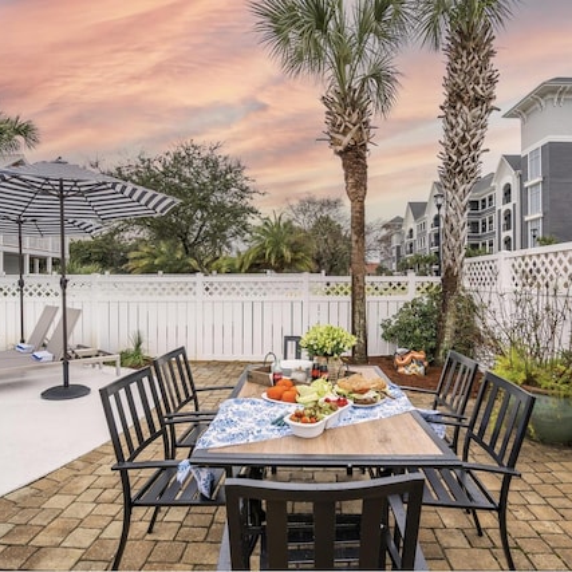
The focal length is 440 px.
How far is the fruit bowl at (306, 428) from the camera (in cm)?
189.6
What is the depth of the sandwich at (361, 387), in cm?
249.8
